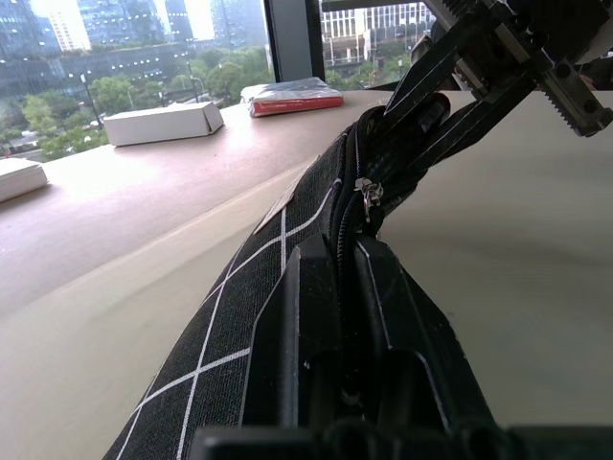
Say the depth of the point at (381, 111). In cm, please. 14.7cm
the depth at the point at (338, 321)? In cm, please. 6.5cm
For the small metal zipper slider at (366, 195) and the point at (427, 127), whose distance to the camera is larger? The point at (427, 127)
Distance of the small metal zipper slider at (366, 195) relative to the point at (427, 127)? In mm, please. 64mm
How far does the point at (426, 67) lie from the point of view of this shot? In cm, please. 14.9cm
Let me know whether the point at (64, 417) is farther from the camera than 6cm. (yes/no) Yes
